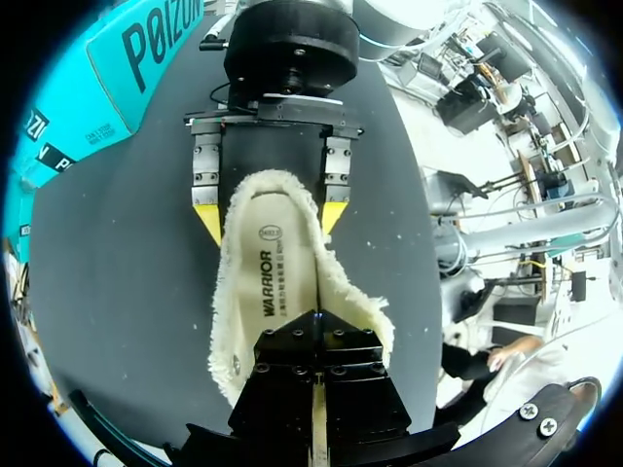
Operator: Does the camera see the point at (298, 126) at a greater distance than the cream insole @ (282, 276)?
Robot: yep
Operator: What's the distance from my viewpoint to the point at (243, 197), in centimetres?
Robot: 13.5 centimetres
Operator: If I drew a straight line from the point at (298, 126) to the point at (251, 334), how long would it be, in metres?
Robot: 0.214 metres
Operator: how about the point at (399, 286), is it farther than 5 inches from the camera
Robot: yep
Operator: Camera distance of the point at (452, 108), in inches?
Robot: 53.4 inches
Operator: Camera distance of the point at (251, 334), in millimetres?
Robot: 144 millimetres
